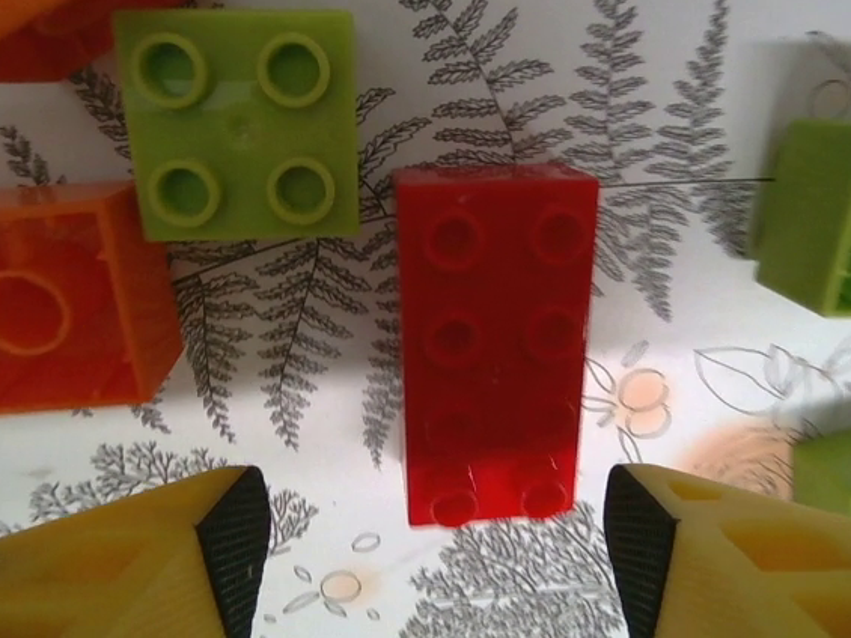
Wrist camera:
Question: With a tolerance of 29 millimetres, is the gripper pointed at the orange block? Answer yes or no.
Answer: No.

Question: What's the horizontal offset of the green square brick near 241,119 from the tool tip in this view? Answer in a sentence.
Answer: It's 27 millimetres left.

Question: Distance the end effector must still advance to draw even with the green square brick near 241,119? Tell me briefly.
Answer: Looks like 13 millimetres.

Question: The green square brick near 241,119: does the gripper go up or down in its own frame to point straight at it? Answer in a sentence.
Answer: It's up in the gripper's frame.

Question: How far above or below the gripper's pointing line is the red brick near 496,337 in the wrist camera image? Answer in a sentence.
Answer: Shift 21 millimetres up to line up.

